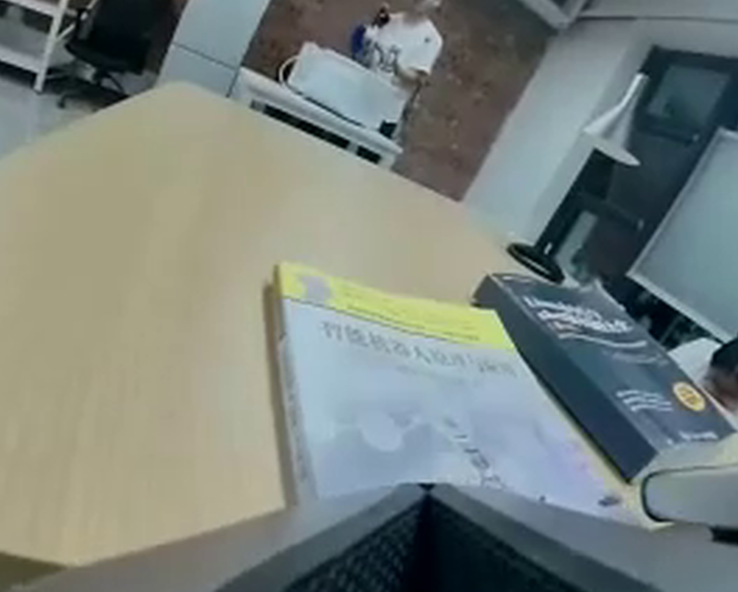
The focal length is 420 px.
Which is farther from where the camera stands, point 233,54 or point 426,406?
point 233,54

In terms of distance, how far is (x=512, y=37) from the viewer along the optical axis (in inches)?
139.16

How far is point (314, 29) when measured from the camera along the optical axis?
3250 mm

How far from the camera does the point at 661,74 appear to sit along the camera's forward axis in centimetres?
272.1

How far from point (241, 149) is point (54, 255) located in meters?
0.41

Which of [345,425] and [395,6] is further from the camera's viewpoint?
[395,6]

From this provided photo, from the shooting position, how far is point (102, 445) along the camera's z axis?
0.449ft

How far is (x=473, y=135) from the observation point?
3985 millimetres

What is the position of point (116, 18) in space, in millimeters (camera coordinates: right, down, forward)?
(-1906, -1998, 2558)

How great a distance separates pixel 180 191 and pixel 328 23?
12.007 ft

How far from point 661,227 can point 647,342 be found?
2748 mm

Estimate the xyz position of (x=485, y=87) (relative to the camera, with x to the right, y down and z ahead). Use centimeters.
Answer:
(110.4, -205.0, 375.5)

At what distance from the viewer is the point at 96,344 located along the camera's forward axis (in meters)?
0.17

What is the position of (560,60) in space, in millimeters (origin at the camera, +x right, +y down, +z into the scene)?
(1770, -2250, 3402)

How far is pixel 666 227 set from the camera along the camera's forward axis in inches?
96.86

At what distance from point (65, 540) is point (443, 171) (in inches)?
169.86

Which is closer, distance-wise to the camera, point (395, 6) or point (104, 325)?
point (104, 325)

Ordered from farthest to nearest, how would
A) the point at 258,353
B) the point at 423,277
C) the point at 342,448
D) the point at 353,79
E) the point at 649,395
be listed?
the point at 353,79 > the point at 423,277 > the point at 649,395 > the point at 258,353 > the point at 342,448

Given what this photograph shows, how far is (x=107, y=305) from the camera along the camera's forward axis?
0.20 m

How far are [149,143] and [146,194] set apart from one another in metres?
0.14

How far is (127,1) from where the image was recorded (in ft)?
8.28

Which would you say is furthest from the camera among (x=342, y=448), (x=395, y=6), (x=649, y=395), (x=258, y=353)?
(x=395, y=6)

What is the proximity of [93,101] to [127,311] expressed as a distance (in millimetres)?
3713
